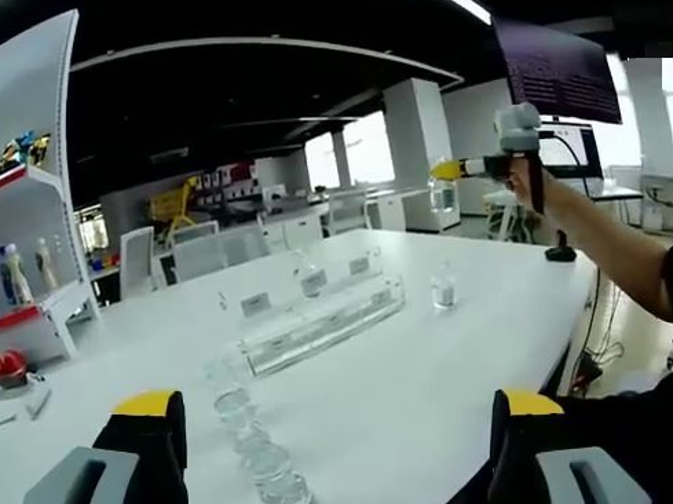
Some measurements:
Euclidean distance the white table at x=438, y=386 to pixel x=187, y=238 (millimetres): 2305
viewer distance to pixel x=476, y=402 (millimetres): 290
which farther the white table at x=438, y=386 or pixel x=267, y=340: pixel x=267, y=340
